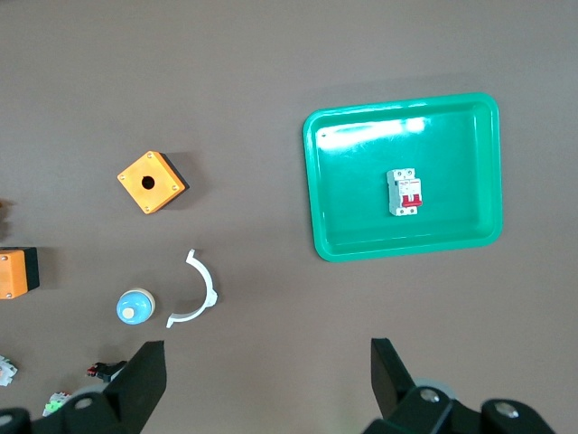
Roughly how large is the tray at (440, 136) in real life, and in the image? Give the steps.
Physical size ≈ 32.9 cm
Edge pixels: (309, 188), (500, 167)
Size in the image = √((500 - 309)² + (188 - 167)²) = 192 px
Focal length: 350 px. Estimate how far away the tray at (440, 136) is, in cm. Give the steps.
Distance = focal length · physical size / size in the image = 350 · 32.9 / 192 = 60.0 cm
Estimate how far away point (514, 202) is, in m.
0.628
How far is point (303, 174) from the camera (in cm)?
62.2
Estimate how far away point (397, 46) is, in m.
0.594
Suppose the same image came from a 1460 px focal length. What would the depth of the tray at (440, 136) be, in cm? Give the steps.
Distance = focal length · physical size / size in the image = 1460 · 32.9 / 192 = 250.2 cm
